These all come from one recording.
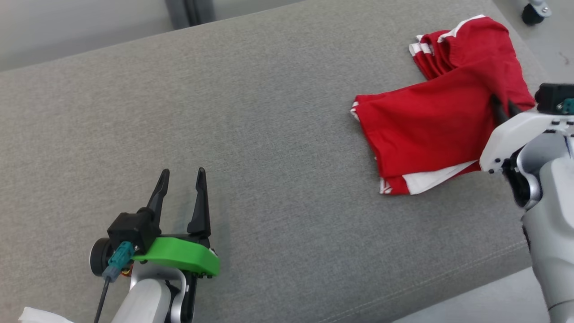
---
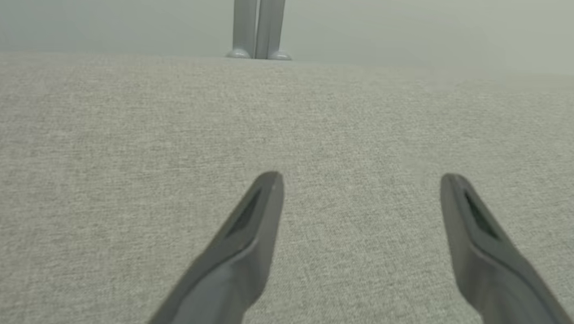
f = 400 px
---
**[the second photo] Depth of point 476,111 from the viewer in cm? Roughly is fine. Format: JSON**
{"answer_cm": 33}

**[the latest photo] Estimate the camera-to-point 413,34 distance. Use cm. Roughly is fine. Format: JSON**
{"answer_cm": 70}

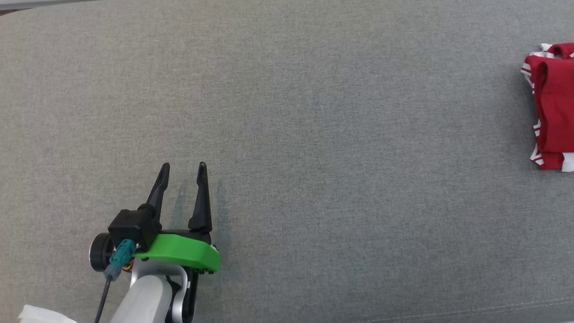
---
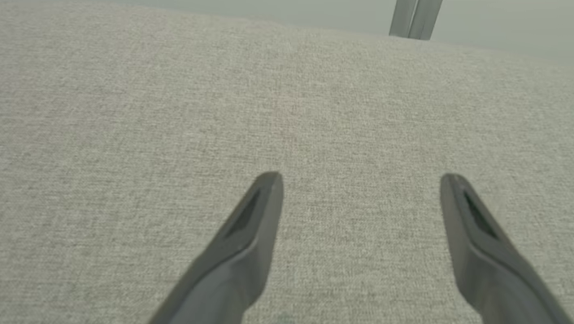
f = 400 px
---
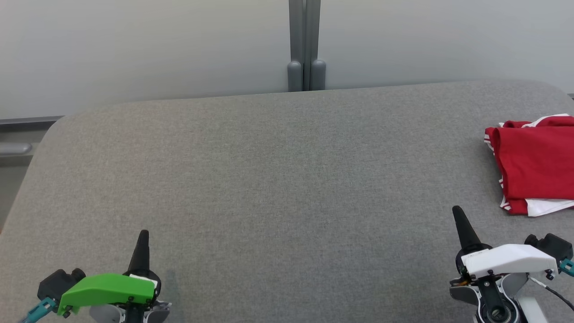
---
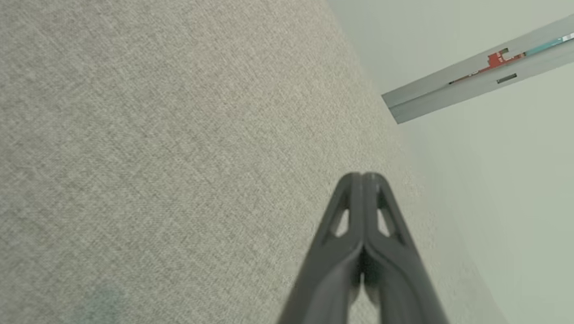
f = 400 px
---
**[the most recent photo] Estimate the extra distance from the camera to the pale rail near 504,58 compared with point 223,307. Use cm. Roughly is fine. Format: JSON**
{"answer_cm": 46}

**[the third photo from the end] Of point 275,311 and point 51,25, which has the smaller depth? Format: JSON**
{"answer": "point 275,311"}

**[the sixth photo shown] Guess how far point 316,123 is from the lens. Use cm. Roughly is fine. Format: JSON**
{"answer_cm": 29}

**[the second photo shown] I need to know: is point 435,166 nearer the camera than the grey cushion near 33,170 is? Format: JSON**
{"answer": false}

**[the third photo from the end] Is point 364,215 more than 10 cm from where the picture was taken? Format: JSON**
{"answer": true}

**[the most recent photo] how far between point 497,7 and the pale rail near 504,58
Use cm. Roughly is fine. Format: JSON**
{"answer_cm": 9}

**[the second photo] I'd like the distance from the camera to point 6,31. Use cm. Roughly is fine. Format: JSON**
{"answer_cm": 58}

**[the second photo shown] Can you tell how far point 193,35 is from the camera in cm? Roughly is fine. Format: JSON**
{"answer_cm": 63}

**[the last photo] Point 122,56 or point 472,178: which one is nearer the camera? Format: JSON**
{"answer": "point 122,56"}

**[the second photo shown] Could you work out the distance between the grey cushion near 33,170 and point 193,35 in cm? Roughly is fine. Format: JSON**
{"answer_cm": 46}

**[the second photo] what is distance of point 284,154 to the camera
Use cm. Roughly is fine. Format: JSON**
{"answer_cm": 24}

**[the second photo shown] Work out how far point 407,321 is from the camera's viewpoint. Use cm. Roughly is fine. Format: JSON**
{"answer_cm": 16}

